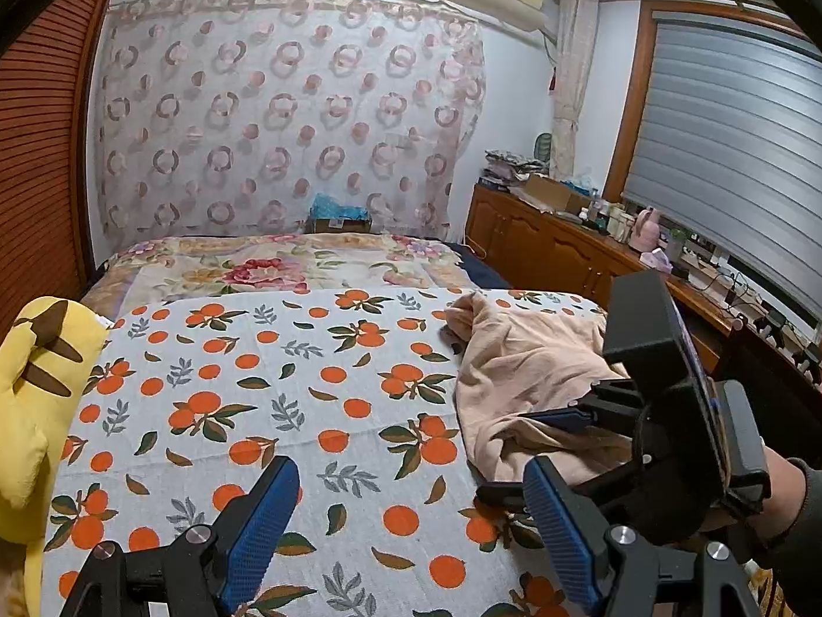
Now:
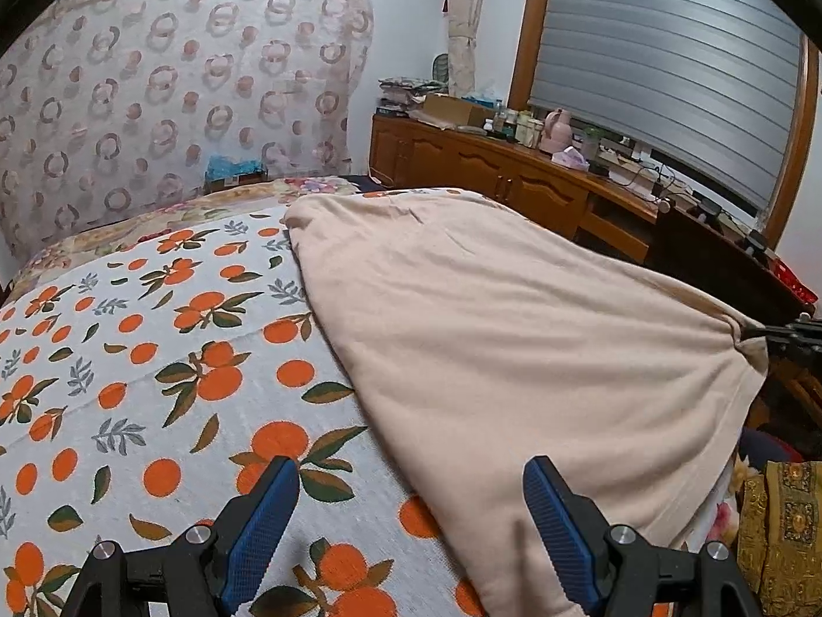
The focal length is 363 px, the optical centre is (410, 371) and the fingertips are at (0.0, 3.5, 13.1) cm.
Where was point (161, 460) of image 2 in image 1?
[398, 506]
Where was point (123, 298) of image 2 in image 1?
[315, 345]
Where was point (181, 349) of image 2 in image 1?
[395, 413]
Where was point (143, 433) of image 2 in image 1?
[376, 481]
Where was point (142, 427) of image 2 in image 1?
[374, 475]
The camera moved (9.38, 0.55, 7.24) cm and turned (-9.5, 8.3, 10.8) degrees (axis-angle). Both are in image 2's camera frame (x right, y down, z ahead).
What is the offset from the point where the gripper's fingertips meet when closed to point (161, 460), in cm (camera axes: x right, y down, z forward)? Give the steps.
Match in image 1: (398, 506)
Lens distortion: too large to triangulate
Depth ≈ 14.0 cm
Right of the camera ≈ -11.9 cm
Down from the camera ≈ 4.2 cm
From the fingertips = (right, down, depth) - fingertips = (-11.9, 4.2, 14.0) - (0.0, 3.5, 13.1) = (-11.9, 0.7, 0.9) cm
Between the fingers? no
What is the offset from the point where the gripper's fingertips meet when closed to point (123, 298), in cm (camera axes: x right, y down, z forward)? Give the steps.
Match in image 1: (315, 345)
Lens distortion: too large to triangulate
Depth ≈ 21.5 cm
Right of the camera ≈ -22.8 cm
Down from the camera ≈ -5.8 cm
From the fingertips = (right, down, depth) - fingertips = (-22.8, -5.8, 21.5) - (0.0, 3.5, 13.1) = (-22.8, -9.3, 8.4) cm
Between the fingers? no
